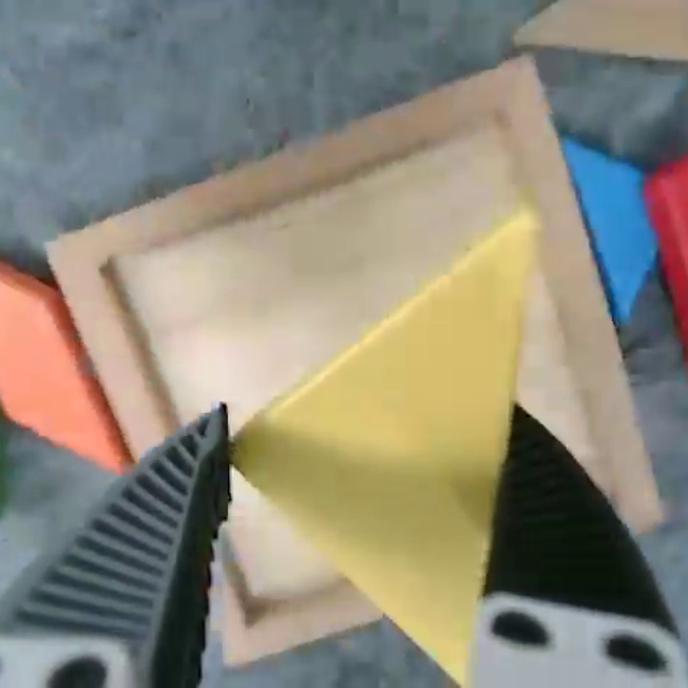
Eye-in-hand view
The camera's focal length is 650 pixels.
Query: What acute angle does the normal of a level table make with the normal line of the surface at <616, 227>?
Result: 4°.
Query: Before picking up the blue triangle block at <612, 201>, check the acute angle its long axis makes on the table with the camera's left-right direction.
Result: 72°.
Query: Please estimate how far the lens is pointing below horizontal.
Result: 80°.
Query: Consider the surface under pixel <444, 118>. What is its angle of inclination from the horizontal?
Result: 21°.
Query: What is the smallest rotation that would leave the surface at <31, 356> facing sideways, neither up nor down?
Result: 78°.
